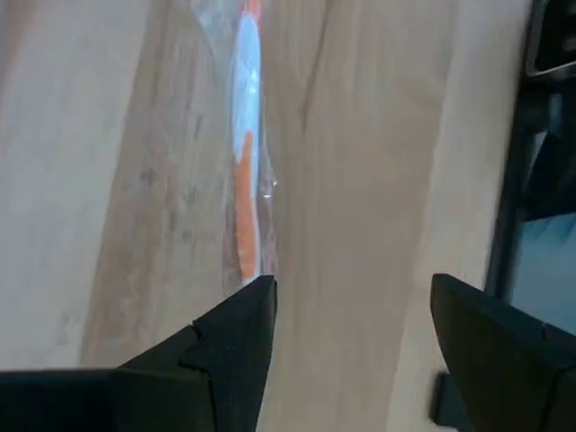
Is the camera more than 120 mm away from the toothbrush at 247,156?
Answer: yes
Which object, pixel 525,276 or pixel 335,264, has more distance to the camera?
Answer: I think pixel 525,276.
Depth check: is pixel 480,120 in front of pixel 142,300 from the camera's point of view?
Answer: no
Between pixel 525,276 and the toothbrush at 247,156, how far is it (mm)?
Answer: Straight line: 173 mm.
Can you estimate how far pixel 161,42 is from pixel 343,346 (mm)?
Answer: I get 159 mm.
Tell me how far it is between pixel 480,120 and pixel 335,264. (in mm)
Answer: About 114 mm apart.
